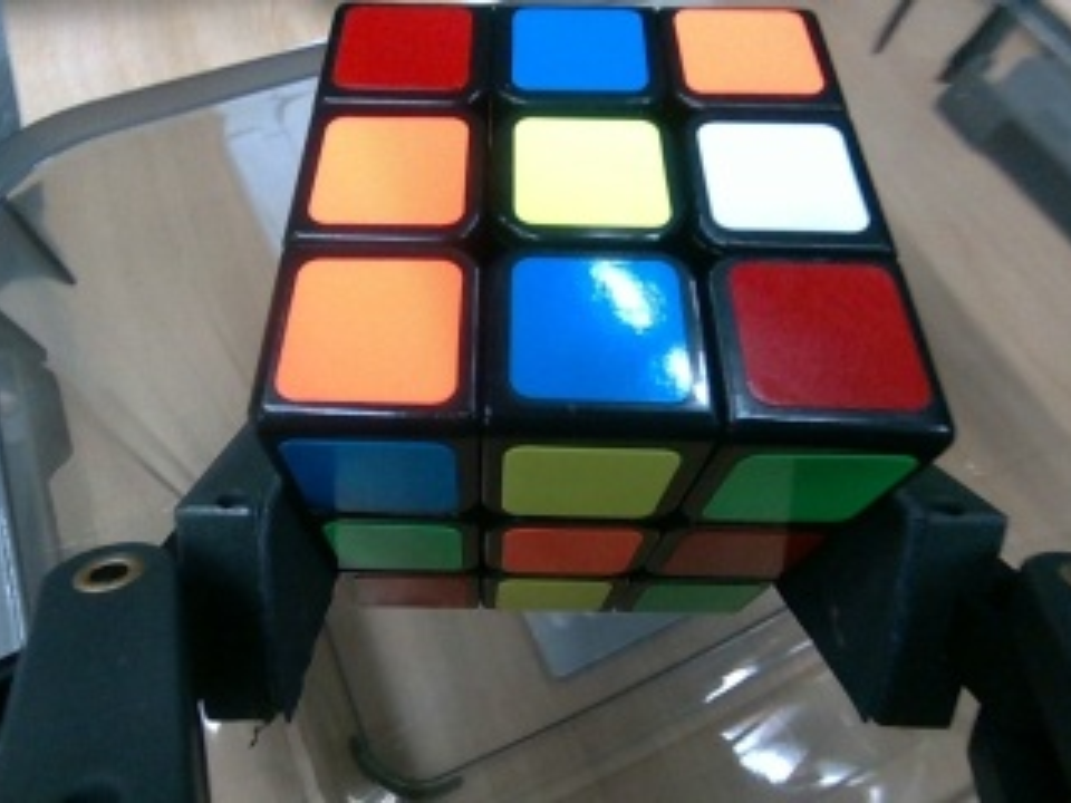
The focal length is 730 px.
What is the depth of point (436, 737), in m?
0.20
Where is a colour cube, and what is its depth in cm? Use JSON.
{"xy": [600, 393], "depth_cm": 6.1}
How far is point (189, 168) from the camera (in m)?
0.29
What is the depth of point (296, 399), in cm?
6.1
